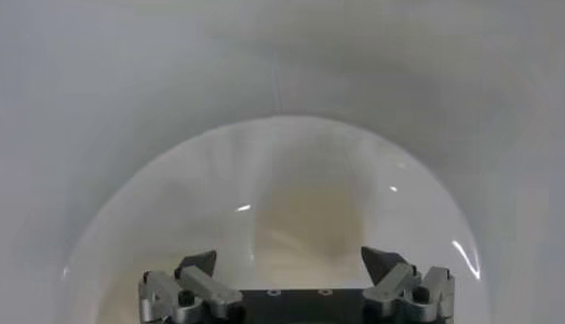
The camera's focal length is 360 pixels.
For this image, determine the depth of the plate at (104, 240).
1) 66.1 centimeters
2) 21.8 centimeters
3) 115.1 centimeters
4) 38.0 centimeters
2
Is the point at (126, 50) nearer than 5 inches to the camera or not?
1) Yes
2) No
2
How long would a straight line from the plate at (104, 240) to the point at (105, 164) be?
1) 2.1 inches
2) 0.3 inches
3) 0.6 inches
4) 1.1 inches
1
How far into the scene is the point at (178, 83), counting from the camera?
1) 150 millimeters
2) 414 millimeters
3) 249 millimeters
3
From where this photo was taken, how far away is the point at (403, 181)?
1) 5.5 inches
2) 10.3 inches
2
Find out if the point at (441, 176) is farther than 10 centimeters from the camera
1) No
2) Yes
2
